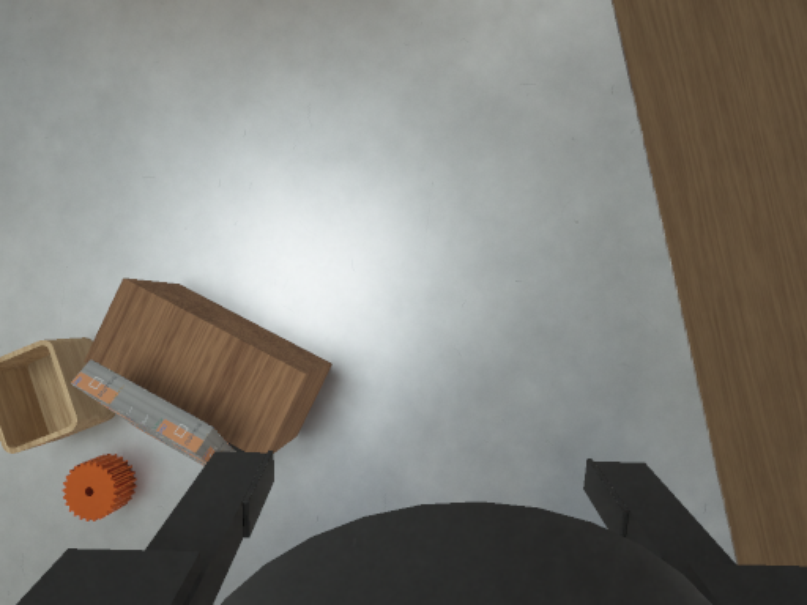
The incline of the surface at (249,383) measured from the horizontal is 0°.
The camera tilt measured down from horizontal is 83°.
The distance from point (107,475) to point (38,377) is 10.2 cm.
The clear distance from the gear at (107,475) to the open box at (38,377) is 2.3 cm.
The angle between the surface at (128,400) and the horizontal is 29°.
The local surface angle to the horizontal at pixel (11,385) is 90°.
